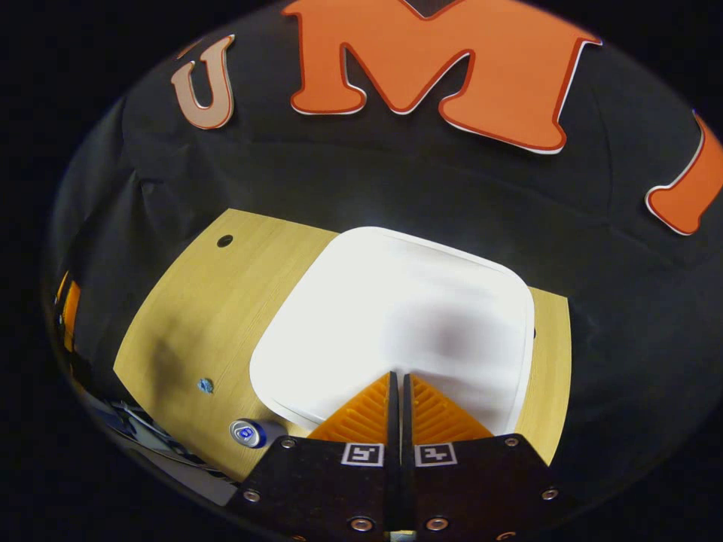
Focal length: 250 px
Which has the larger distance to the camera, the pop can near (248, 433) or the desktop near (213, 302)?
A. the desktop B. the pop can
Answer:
A
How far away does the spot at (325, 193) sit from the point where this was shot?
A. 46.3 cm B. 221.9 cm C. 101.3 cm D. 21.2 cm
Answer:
A
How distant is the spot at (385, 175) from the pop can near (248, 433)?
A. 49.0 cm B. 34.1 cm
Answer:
A
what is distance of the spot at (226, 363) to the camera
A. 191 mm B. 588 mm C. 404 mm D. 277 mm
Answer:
C
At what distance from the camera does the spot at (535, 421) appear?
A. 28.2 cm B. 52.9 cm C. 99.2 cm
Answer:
A
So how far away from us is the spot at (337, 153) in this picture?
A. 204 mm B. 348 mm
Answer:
B
